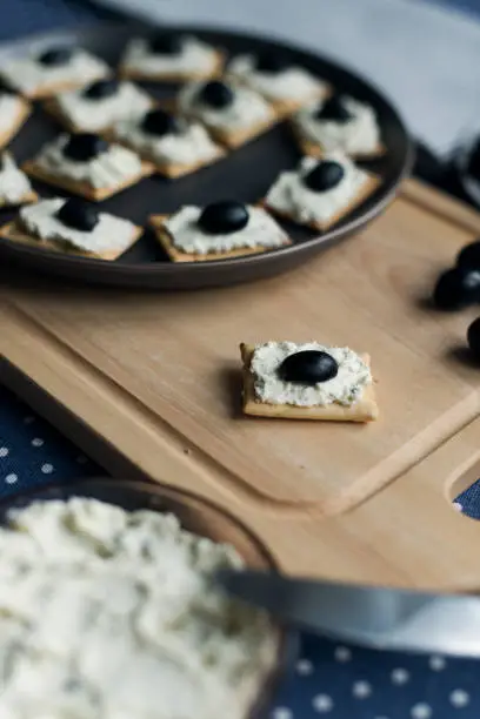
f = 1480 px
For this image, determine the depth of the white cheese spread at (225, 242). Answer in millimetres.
Approx. 595 millimetres.
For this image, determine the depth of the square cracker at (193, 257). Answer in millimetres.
Approx. 592 millimetres.
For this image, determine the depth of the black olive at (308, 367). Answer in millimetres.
Approx. 534 millimetres.
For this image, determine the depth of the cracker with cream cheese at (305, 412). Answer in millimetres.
Approx. 535 millimetres.
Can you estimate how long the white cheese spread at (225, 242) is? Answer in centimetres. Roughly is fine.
Approx. 5 centimetres.
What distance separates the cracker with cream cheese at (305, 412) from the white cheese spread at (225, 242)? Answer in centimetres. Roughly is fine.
Approx. 9 centimetres.
